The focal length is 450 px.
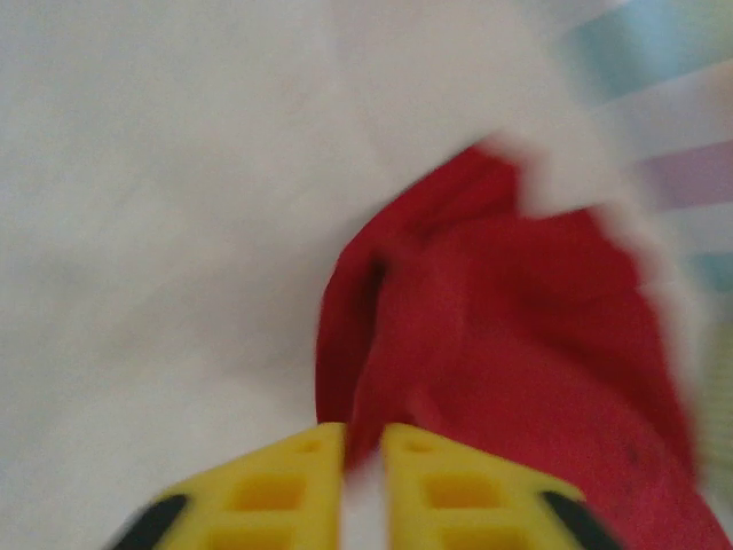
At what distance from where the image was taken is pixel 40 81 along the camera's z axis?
0.195m

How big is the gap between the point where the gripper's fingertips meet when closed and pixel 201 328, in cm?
16.2

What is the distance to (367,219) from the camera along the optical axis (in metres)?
0.291

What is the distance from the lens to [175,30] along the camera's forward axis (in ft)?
0.743

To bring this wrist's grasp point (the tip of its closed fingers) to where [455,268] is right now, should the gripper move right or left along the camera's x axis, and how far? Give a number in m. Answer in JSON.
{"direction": "right", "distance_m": 0.064}

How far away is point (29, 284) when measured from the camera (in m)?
0.192

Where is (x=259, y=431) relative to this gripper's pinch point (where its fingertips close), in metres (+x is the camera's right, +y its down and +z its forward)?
(-0.057, 0.051, 0.156)

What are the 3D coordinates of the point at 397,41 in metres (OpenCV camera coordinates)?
(0.026, -0.162, 0.308)

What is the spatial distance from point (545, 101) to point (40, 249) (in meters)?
0.398

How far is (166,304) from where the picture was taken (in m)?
0.223

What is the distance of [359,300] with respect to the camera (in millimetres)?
277

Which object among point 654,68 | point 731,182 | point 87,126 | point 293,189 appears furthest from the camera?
point 731,182

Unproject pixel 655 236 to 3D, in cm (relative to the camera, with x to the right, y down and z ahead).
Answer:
(34.4, -4.7, 51.8)

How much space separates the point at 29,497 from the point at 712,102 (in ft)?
1.911

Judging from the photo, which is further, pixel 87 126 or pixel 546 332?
pixel 546 332

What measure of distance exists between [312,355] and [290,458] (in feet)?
0.641

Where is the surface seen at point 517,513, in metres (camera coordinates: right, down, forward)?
(0.021, 0.031, 0.059)

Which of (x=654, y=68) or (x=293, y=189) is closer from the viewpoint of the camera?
(x=293, y=189)

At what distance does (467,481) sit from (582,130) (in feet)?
1.476

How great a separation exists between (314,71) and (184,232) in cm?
12.6

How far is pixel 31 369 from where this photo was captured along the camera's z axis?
192 mm

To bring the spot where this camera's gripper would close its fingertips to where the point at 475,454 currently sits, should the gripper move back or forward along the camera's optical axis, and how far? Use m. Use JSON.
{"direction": "back", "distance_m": 0.017}

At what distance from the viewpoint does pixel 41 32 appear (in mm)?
196

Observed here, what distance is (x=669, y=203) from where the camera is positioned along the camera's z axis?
1.752ft

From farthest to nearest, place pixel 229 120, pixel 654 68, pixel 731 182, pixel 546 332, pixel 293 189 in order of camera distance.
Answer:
1. pixel 731 182
2. pixel 654 68
3. pixel 546 332
4. pixel 293 189
5. pixel 229 120

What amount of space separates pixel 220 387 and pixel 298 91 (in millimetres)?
175

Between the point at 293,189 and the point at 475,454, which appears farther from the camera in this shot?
the point at 293,189
